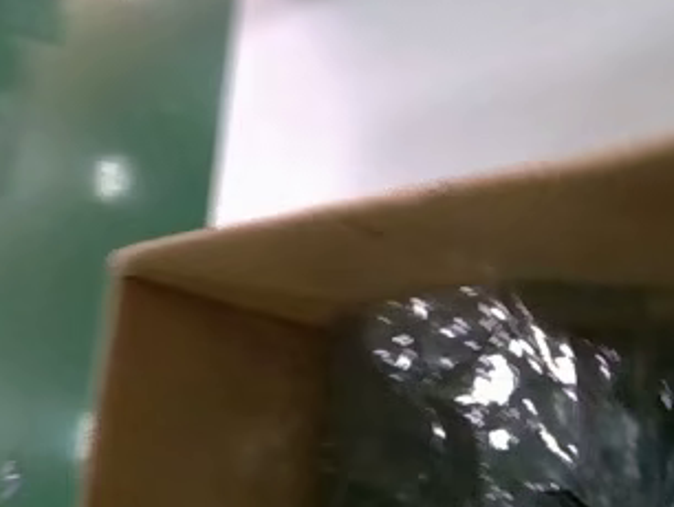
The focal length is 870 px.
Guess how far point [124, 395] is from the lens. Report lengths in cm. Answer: Approximately 30.2 centimeters
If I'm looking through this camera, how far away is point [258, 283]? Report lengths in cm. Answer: Approximately 31.4 centimeters
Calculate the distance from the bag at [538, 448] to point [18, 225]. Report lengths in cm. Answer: Approximately 243.8 centimeters
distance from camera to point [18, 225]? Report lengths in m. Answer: Approximately 2.529 meters
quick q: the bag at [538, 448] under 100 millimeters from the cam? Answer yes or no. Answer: No
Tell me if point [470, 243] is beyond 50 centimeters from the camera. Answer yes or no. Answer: No
